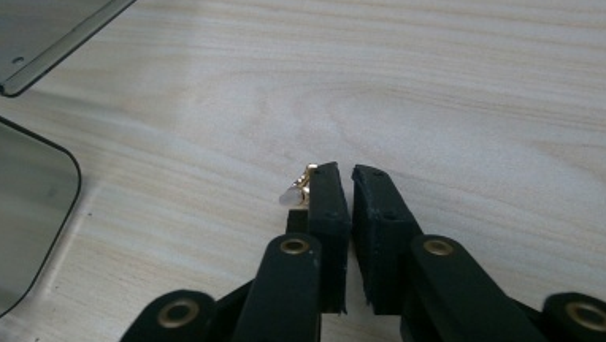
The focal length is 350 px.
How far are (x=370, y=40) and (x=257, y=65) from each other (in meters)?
0.04

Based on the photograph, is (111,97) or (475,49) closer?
(475,49)

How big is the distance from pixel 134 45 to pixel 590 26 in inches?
7.06

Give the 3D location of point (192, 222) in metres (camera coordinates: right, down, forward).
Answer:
(-0.038, 0.018, 0.121)

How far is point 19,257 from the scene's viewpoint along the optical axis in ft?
0.41

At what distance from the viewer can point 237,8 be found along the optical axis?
150 mm

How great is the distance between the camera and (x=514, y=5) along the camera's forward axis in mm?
126

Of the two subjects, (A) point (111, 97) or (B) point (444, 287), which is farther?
(A) point (111, 97)

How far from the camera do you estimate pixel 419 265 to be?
6.3 centimetres

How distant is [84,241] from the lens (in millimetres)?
126

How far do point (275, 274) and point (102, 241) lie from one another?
92mm

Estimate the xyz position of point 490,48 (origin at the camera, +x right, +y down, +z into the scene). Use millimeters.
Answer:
(68, -44, 122)

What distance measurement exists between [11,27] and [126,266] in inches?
5.47

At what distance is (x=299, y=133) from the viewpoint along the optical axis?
4.90 inches

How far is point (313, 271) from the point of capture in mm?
61

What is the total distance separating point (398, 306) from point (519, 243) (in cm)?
5.0

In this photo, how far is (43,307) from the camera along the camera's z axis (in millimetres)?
120

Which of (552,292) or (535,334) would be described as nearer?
(535,334)

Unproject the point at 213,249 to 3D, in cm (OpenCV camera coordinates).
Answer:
(-3.0, 2.6, 11.6)

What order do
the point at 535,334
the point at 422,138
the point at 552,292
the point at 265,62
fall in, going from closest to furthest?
the point at 535,334 → the point at 552,292 → the point at 422,138 → the point at 265,62

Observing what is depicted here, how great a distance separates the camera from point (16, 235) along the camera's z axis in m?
0.13

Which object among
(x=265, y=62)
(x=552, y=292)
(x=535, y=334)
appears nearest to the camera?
(x=535, y=334)

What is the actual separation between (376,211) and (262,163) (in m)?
0.06
